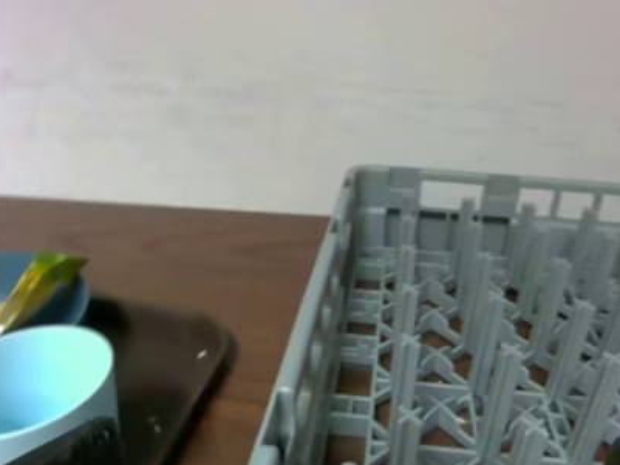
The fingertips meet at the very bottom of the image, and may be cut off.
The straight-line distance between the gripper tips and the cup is 24 cm.
